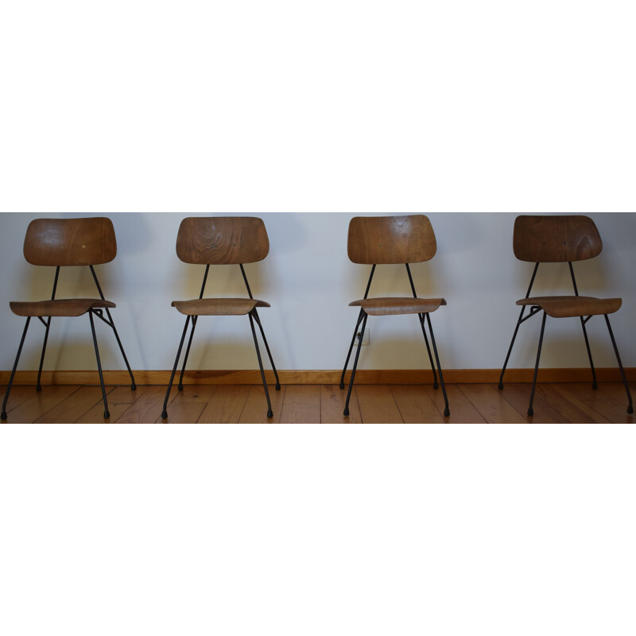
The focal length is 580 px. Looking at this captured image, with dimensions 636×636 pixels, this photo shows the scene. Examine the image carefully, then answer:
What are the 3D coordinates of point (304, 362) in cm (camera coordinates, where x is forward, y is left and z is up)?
(309, 7, -24)

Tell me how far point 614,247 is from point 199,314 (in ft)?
7.09

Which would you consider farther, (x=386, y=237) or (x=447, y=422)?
(x=386, y=237)

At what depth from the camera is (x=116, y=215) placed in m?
3.05

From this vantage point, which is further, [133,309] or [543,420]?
[133,309]

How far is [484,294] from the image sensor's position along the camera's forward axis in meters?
3.07

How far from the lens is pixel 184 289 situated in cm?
308

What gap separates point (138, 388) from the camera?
305cm

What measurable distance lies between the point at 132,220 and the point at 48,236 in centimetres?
42

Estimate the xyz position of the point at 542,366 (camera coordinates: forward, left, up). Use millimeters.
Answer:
(3090, -1191, -255)

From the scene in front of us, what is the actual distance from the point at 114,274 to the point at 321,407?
4.41ft

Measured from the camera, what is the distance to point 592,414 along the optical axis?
2.49m

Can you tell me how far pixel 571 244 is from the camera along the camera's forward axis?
9.43 ft

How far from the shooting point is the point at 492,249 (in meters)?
3.05

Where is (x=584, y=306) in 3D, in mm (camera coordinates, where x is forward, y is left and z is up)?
(2490, -1140, 49)

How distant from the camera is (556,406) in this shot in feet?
8.60

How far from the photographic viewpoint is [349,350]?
3012mm

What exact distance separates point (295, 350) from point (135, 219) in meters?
1.08

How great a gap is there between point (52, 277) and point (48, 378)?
1.77ft

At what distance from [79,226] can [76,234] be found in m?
0.05
